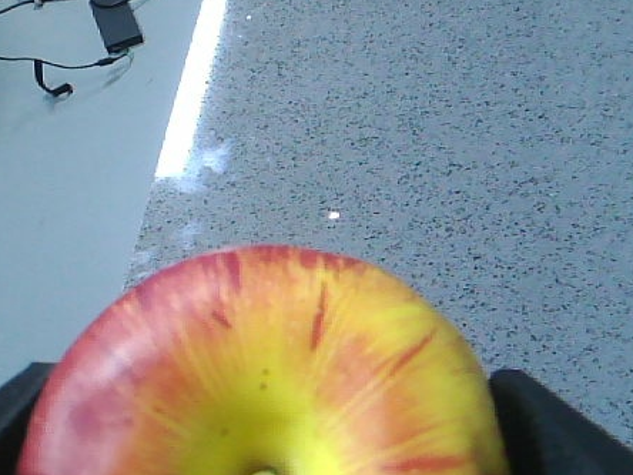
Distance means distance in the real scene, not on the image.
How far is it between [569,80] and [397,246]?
0.584ft

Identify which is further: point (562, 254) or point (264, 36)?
point (264, 36)

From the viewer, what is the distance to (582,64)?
0.500 meters

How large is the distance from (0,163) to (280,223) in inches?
55.99

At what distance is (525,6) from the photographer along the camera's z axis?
1.764 ft

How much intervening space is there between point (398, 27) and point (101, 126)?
1.298m

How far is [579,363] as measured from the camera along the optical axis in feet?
1.258

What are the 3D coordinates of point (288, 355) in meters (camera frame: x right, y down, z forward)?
(-0.004, 0.016, 0.095)

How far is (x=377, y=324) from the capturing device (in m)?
0.098

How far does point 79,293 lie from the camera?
144.0cm

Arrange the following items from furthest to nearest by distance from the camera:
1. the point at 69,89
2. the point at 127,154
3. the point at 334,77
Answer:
the point at 69,89, the point at 127,154, the point at 334,77

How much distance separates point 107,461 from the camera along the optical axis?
0.089 metres

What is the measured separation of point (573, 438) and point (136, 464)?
5.6 centimetres

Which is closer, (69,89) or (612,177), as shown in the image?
(612,177)

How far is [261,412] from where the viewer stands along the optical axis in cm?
9.3

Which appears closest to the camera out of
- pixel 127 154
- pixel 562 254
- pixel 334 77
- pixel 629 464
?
pixel 629 464

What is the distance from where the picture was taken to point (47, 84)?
179.1 centimetres

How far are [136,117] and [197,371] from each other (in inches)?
66.41

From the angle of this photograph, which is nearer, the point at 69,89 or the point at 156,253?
the point at 156,253

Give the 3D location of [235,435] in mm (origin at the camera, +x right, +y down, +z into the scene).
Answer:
(-11, 26, 93)

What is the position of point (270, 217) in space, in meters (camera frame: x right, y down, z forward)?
(-0.030, -0.013, 0.454)

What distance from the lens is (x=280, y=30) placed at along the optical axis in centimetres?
55.1

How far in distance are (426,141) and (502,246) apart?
0.304 feet
